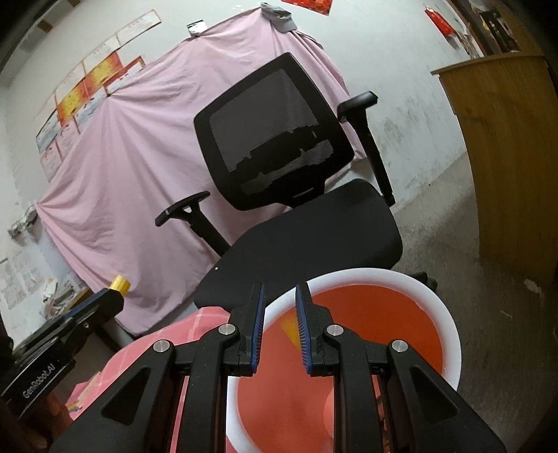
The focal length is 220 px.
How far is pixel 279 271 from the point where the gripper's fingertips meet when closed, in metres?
0.271

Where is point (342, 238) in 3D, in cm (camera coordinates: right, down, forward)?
(11.2, 0.9, 35.9)

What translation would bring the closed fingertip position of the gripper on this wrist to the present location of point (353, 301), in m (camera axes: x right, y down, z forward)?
(0.107, 0.060, 0.148)

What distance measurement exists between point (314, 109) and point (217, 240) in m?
0.504

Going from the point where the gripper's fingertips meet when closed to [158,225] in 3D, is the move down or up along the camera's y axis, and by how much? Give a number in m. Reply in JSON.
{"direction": "up", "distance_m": 0.057}

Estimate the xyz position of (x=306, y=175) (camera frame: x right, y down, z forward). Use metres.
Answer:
(0.096, -0.189, 0.681)

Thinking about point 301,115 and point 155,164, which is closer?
point 301,115

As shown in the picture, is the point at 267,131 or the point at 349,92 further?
the point at 349,92

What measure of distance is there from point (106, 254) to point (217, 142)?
0.884 meters

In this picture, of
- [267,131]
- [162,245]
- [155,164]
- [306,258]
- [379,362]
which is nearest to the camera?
[379,362]

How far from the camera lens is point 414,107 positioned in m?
1.069

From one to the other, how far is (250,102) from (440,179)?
4.621ft

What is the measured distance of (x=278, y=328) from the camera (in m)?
0.297

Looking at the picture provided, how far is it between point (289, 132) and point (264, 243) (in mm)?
353

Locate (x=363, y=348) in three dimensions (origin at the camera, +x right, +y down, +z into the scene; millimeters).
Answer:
(32, 42, 65)

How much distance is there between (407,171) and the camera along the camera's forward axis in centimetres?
116.5

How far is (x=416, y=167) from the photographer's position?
1176mm

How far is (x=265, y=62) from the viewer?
846 millimetres

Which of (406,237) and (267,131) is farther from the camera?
(406,237)

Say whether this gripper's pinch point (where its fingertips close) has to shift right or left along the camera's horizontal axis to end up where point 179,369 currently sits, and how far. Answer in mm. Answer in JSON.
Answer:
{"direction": "left", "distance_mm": 37}

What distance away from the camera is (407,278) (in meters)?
0.215

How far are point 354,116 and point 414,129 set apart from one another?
3.869ft

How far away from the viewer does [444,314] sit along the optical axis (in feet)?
0.500

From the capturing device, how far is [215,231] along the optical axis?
0.672m

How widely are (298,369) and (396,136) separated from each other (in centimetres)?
134.9

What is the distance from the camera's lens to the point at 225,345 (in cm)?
7.1

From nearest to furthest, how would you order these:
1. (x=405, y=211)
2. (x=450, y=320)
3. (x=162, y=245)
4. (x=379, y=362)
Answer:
(x=379, y=362) < (x=450, y=320) < (x=162, y=245) < (x=405, y=211)
